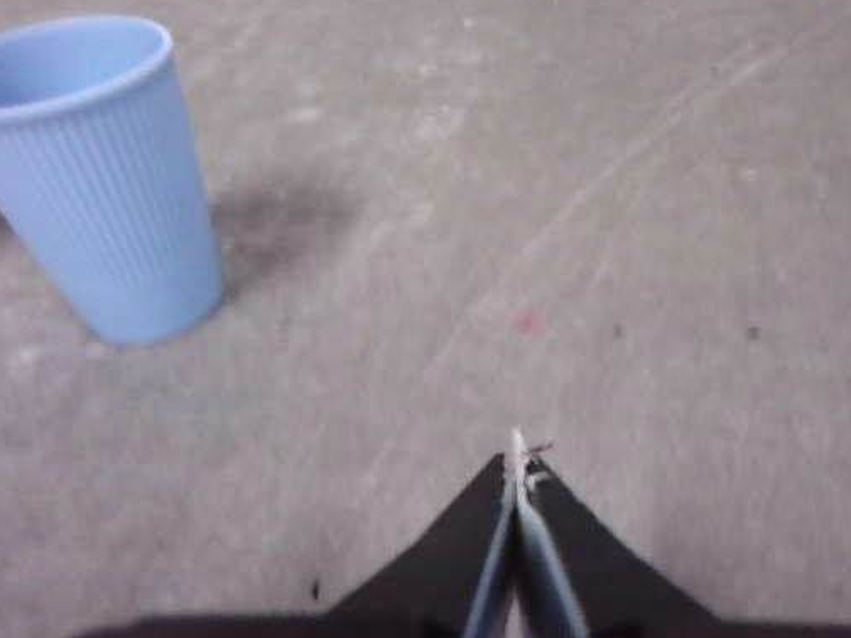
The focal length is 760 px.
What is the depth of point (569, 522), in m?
0.092
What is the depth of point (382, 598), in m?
0.075
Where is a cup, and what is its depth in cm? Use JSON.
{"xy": [78, 147], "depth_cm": 21.8}
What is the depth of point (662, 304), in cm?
31.1
